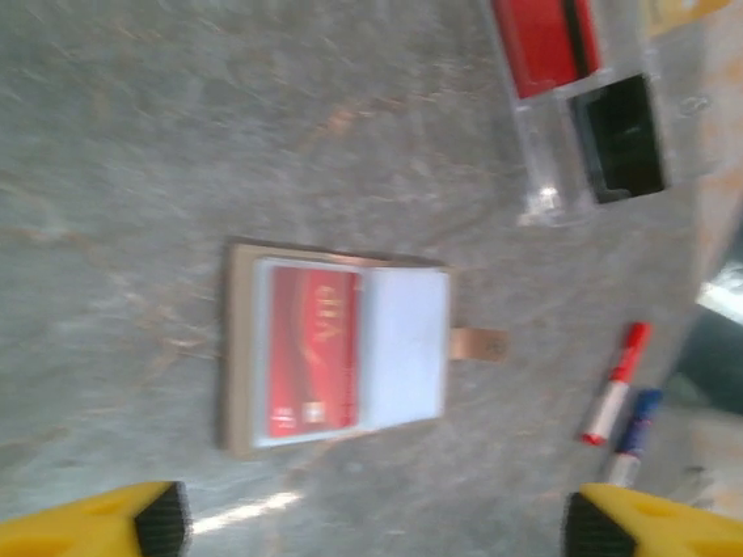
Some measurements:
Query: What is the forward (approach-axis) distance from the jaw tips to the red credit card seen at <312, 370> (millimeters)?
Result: 161 mm.
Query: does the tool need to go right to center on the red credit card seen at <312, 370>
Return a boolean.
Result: False
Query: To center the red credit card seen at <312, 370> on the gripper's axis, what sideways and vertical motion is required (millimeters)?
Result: 33 mm to the left, 71 mm down.
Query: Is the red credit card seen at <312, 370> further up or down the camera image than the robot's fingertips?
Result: Up.
